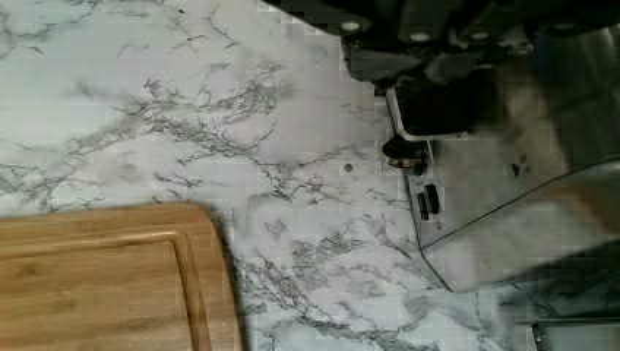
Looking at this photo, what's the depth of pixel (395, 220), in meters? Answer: 0.30 meters
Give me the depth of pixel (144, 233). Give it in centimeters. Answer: 27 centimeters
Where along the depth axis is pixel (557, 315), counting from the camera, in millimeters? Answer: 286 millimeters
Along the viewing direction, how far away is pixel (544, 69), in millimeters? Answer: 155 millimeters
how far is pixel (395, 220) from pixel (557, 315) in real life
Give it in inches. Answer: 5 inches
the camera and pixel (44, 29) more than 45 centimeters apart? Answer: no
